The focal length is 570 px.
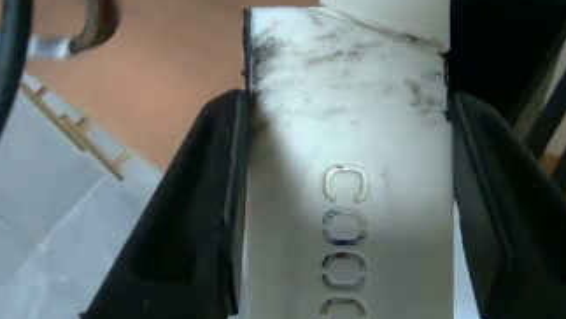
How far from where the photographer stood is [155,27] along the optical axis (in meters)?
0.613

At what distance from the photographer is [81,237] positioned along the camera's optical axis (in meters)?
1.364

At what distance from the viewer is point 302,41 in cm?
14.3

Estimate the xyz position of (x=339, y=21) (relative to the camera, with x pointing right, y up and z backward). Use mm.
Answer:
(14, 35, -143)

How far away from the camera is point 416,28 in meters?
0.140

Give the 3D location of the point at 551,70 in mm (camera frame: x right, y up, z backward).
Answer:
(123, 41, -253)

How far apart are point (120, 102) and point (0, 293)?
997 millimetres

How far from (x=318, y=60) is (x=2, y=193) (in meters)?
1.256

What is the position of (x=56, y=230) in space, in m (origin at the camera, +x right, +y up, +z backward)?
(-0.538, -0.167, -1.392)

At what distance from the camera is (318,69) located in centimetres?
14.2

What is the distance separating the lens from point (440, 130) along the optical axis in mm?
135

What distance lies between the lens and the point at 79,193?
1403 millimetres

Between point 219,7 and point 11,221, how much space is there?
0.921m

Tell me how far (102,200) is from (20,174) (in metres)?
0.208

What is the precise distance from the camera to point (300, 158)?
13.9 cm

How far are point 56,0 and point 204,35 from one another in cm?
20.4

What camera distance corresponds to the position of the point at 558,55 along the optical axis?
0.256 metres
